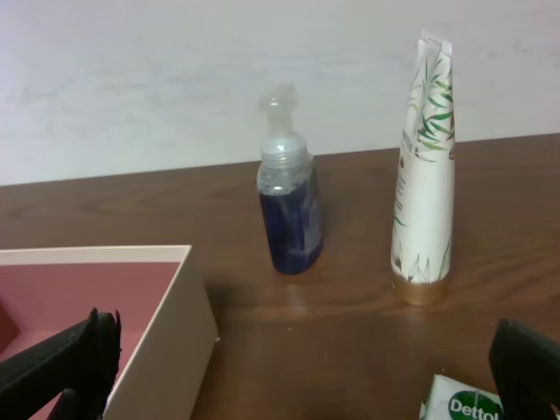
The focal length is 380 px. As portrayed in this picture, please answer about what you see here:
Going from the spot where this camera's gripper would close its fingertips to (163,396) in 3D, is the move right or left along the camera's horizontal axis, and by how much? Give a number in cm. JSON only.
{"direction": "left", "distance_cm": 7.5}

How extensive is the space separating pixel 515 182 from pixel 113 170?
1.940 feet

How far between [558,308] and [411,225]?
143 millimetres

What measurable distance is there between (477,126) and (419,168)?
380mm

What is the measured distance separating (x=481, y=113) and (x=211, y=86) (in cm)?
40.0

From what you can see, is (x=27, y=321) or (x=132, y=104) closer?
(x=27, y=321)

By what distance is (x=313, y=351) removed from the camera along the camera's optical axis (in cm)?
29.1

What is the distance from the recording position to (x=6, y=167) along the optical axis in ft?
2.08

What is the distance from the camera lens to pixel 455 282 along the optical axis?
1.082 feet

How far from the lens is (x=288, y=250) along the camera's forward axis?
35.7cm

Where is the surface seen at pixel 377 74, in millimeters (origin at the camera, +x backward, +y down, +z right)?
(-523, -191, 138)

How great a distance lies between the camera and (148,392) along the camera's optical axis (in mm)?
214

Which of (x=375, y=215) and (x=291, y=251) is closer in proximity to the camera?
(x=291, y=251)

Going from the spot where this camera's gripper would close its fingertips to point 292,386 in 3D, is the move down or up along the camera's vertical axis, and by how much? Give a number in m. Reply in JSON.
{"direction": "down", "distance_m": 0.091}

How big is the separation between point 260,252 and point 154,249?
157mm

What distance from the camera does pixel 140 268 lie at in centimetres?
27.4

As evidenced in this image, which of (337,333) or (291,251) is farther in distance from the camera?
(291,251)

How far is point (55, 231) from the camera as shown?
1.670 feet

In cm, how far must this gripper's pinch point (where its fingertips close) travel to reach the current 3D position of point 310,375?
20.0

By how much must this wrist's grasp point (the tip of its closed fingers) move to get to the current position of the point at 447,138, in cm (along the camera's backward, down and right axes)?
(-14.6, -8.1, 10.4)

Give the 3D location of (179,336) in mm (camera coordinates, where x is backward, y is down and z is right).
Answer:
(-252, 83, -66)

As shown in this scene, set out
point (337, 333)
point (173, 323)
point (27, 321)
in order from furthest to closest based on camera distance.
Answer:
point (27, 321) → point (337, 333) → point (173, 323)

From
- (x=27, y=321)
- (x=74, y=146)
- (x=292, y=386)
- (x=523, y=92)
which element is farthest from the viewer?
(x=74, y=146)

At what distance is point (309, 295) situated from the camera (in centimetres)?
34.4

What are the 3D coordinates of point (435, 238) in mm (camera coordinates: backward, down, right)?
(-277, 21, 117)

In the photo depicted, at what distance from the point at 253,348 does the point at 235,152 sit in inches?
14.18

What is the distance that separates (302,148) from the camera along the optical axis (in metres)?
0.33
